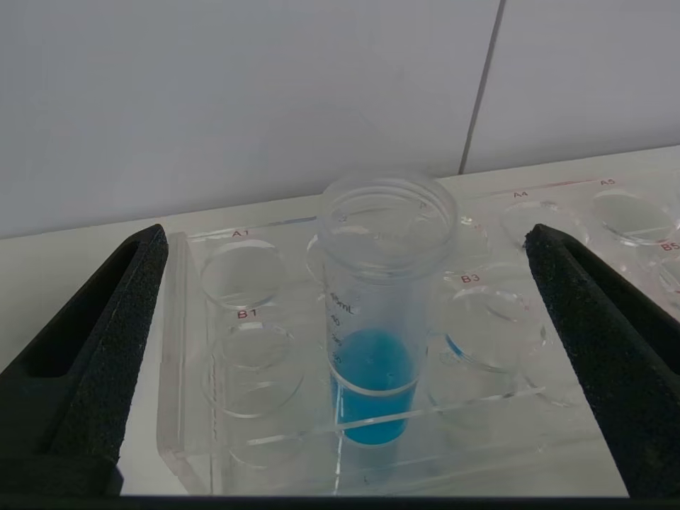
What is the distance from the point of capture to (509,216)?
18.4 cm

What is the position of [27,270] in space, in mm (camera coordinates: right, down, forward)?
(-183, 9, 255)

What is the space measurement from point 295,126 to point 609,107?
21.3 centimetres

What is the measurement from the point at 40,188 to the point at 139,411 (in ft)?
0.47

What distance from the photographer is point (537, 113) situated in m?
0.30

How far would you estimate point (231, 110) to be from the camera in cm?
24.7

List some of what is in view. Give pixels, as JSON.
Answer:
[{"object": "blue tube", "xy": [380, 297]}]

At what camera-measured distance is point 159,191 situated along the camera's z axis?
272 mm

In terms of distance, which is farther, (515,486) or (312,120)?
(312,120)

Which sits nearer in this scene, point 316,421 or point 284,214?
point 316,421

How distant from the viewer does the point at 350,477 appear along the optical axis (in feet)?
0.63

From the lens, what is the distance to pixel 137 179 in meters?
0.26

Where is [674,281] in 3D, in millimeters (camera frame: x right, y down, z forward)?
(134, 11, 191)

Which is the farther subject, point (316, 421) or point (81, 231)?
point (81, 231)

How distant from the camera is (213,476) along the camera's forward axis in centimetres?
18.9

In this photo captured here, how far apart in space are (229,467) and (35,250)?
183 mm

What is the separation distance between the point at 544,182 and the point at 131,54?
0.27 meters

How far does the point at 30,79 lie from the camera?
209mm
